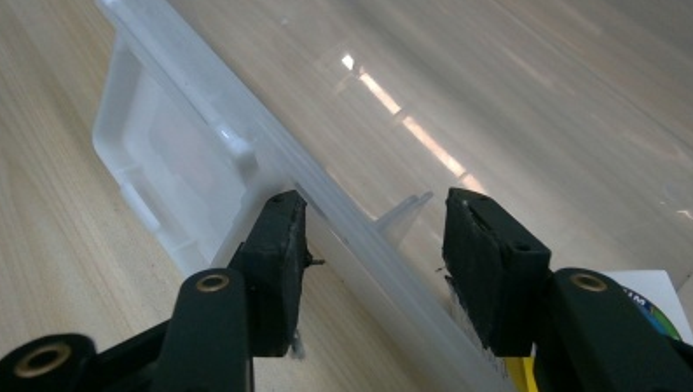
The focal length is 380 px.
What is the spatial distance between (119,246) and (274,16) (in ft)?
0.49

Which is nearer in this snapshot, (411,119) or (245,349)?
(245,349)

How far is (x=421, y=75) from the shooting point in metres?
0.21

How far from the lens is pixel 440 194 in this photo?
18.3 centimetres

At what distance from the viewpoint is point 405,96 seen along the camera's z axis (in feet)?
0.66

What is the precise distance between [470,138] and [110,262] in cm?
18.1

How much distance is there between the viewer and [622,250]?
17.5 cm

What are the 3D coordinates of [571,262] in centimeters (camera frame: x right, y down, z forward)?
(10.2, 3.0, 17.2)

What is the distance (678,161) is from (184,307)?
236mm

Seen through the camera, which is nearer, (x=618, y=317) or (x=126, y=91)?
(x=618, y=317)

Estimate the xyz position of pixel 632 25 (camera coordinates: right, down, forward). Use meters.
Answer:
(0.168, -0.100, 0.222)

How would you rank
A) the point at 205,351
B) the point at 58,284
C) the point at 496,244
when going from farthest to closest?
the point at 58,284, the point at 496,244, the point at 205,351

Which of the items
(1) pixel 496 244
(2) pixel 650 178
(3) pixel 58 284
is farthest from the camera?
(2) pixel 650 178

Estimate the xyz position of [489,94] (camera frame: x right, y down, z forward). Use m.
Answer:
(0.077, -0.054, 0.203)

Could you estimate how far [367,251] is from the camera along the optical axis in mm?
171

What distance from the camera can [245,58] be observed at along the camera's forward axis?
0.21 m

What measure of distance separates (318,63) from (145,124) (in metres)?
0.11

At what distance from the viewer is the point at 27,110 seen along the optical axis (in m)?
0.20

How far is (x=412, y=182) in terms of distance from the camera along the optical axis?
0.18 m

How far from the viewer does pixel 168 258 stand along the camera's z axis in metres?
0.17

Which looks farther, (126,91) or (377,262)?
(377,262)

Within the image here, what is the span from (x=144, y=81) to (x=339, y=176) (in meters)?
0.10

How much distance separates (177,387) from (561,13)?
267mm
